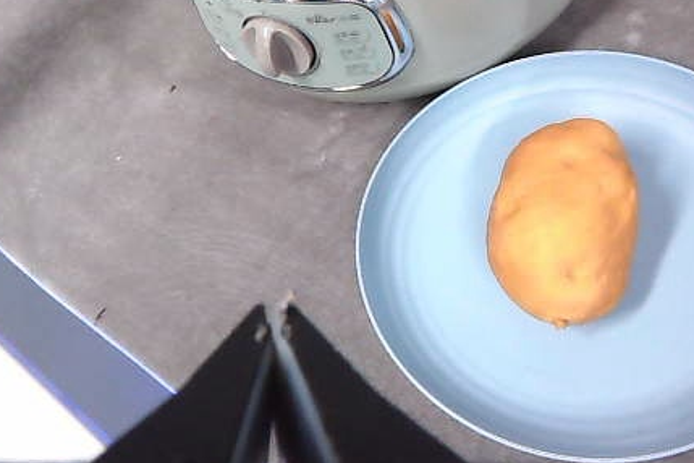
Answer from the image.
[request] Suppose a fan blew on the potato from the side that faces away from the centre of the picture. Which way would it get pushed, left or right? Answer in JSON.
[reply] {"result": "left"}
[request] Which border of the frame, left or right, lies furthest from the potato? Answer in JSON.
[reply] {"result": "left"}
